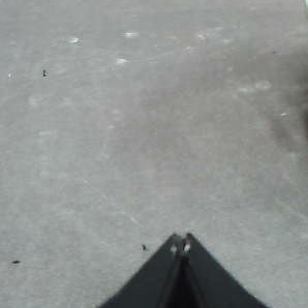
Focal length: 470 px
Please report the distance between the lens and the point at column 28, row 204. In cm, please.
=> about 31 centimetres
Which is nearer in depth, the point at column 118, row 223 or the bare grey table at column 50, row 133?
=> the point at column 118, row 223
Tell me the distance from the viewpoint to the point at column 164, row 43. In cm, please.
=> about 52 centimetres
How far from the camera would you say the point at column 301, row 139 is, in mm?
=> about 355 millimetres
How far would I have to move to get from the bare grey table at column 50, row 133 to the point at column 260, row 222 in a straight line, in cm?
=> about 19 centimetres
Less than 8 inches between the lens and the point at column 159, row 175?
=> no
